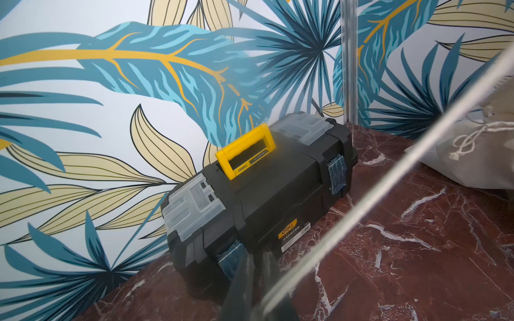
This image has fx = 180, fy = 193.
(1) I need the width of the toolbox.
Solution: approx. 9.5 inches
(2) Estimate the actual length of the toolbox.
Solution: approx. 15.5 inches
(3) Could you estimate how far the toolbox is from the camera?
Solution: approx. 12.0 inches
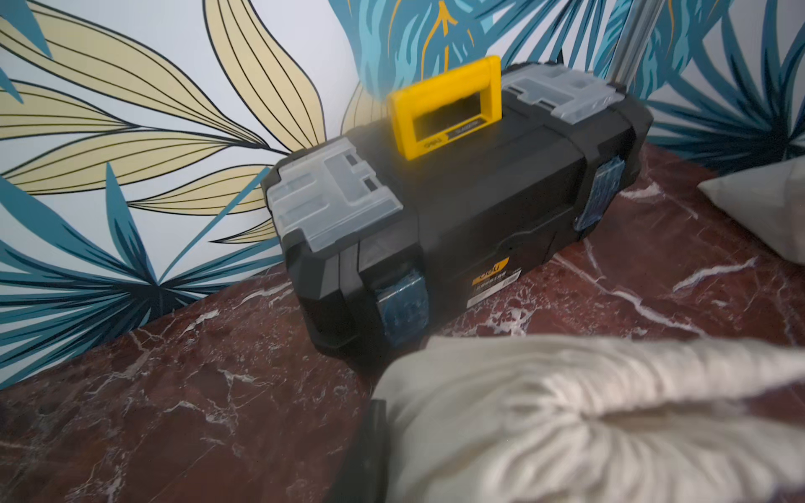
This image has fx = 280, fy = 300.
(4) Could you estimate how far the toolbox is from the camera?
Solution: approx. 9.3 inches
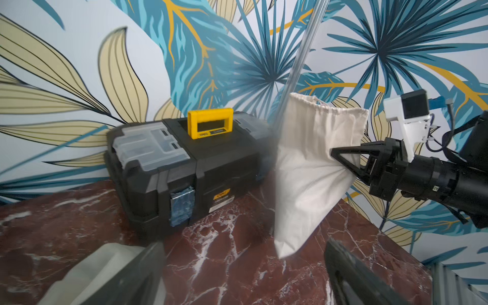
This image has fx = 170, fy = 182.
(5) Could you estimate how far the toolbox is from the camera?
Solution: approx. 11.9 inches
